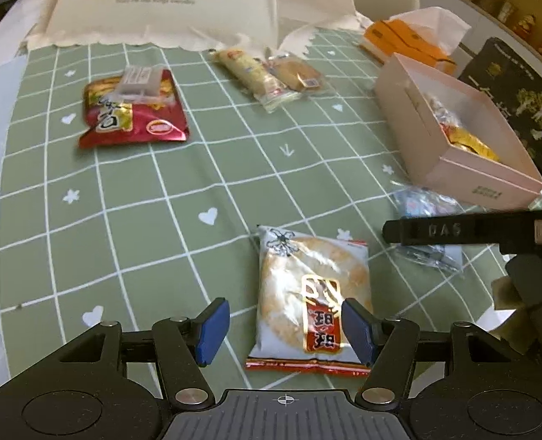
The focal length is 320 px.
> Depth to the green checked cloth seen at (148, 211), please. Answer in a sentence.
The camera is separated from the green checked cloth seen at (148, 211) by 8.6 in.
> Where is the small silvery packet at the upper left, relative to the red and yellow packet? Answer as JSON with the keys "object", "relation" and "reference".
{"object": "small silvery packet", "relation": "on", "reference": "red and yellow packet"}
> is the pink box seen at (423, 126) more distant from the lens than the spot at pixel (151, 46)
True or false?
False
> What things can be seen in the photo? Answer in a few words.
Several packets, an open box, a dark lined surface and a black gripper
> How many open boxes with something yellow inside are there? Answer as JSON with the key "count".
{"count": 1}
